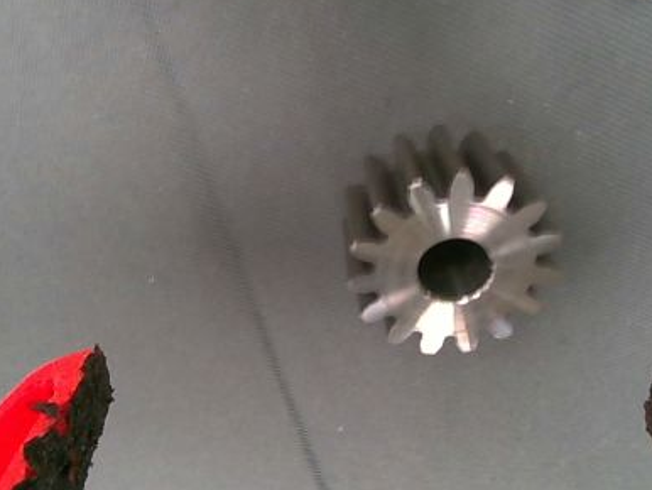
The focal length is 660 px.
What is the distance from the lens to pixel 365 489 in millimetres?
207

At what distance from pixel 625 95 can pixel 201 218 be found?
0.099 m

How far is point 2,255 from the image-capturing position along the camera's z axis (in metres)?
0.158

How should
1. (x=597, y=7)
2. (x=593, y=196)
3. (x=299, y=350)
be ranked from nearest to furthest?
1. (x=597, y=7)
2. (x=593, y=196)
3. (x=299, y=350)

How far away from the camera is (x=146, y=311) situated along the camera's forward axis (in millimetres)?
169

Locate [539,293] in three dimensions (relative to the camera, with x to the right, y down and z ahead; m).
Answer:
(0.055, 0.012, 0.170)

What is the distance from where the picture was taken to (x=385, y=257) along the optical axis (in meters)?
0.135

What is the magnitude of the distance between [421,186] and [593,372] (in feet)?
0.304

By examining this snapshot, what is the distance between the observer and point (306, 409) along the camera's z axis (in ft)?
0.619

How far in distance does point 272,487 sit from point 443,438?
55 millimetres

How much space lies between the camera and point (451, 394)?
18.7cm

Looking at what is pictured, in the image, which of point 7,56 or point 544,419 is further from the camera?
point 544,419

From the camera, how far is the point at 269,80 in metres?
0.138

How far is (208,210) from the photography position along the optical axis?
0.505 ft

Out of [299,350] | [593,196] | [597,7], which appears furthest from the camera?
[299,350]

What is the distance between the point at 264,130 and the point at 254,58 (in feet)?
0.053

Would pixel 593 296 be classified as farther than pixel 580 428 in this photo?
No

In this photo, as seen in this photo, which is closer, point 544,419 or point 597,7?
point 597,7

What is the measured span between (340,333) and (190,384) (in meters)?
0.045

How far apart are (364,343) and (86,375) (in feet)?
0.330

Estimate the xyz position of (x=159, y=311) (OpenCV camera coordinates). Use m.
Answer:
(-0.043, 0.017, 0.169)

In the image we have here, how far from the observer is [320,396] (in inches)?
7.33

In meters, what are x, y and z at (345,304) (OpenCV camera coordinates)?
(0.005, 0.015, 0.170)
